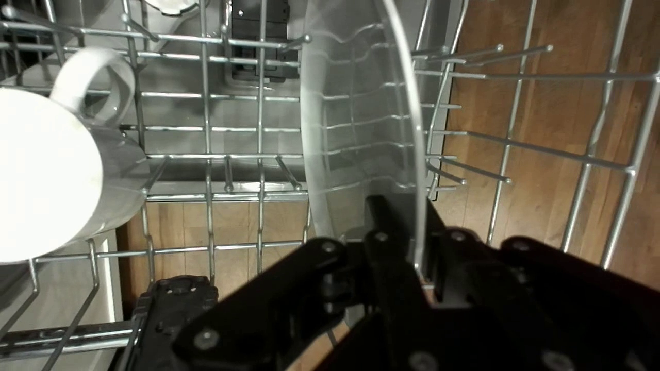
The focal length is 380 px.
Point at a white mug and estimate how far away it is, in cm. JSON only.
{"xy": [74, 168], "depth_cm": 18.7}
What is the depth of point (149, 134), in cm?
31.1
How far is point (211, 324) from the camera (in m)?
0.087
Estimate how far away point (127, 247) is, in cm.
89.5
